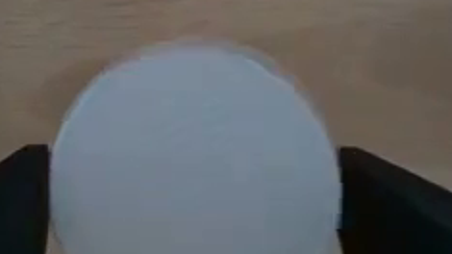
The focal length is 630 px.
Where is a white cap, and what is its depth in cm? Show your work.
Location: (193, 160)
Opposite edges: (50, 192), (339, 192)
Span in the image = 339 - 50 = 289 px
Physical span ≈ 4.1 cm
Depth = focal length × physical span / span in the image = 630 × 4.1 / 289 = 8.9 cm
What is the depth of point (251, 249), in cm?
8.8
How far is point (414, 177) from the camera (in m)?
0.091
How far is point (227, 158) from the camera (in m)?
0.089
